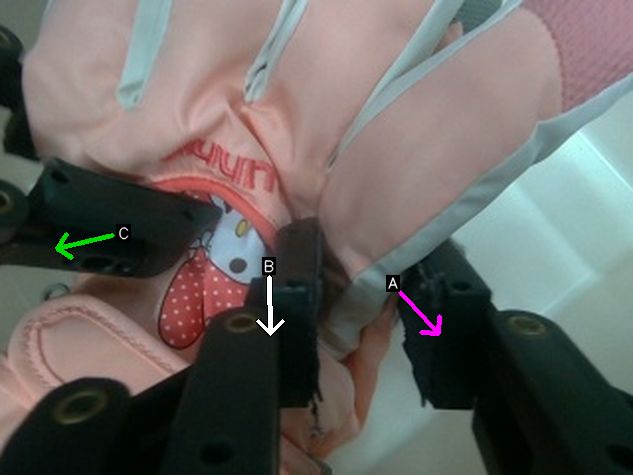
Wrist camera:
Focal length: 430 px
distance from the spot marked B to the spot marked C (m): 0.04
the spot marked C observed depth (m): 0.07
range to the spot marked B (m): 0.07
